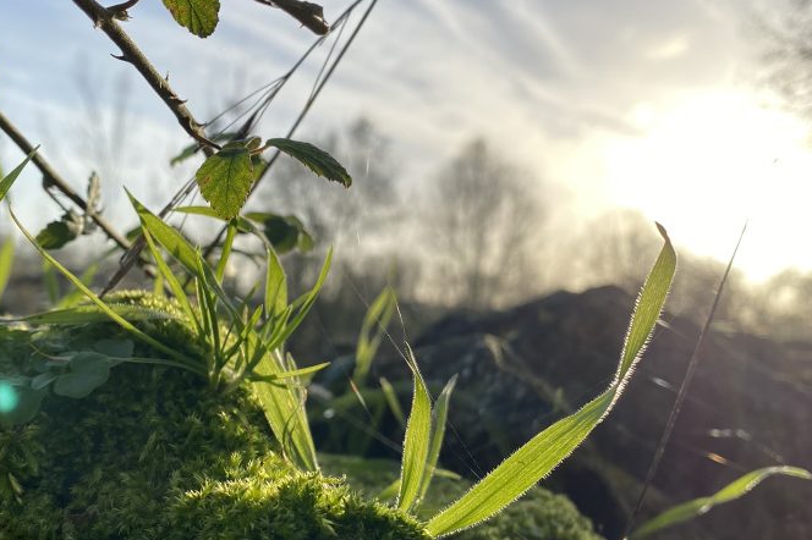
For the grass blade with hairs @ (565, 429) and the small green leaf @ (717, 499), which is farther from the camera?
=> small green leaf
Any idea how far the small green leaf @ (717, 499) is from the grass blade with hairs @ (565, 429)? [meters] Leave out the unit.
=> 0.113
